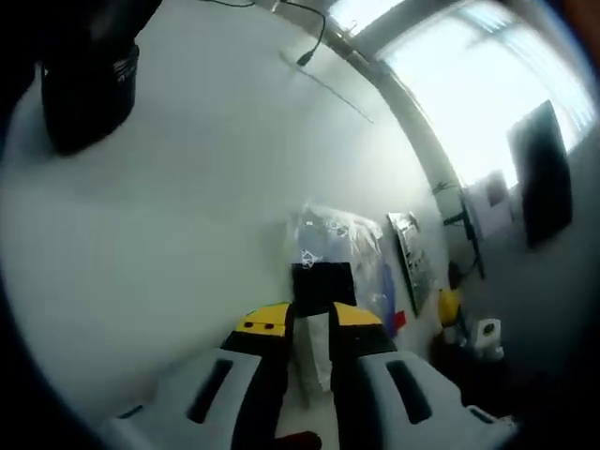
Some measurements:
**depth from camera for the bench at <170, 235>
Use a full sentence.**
The range from the camera to the bench at <170, 235> is 3.6 inches.

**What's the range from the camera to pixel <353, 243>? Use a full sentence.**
Looking through the camera, pixel <353, 243> is about 7.1 inches away.

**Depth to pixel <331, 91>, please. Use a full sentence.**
Measured from the camera, pixel <331, 91> is 14.6 inches away.

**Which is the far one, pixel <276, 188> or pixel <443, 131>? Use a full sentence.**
As for pixel <276, 188> and pixel <443, 131>, the farther away is pixel <443, 131>.

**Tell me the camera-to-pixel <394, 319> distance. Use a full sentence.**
Pixel <394, 319> appears at a camera distance of 7.2 inches.

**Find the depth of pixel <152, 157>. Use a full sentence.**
From where the picture was taken, pixel <152, 157> is about 3.8 inches away.

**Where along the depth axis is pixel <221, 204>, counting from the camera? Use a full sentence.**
Looking through the camera, pixel <221, 204> is about 4.7 inches away.

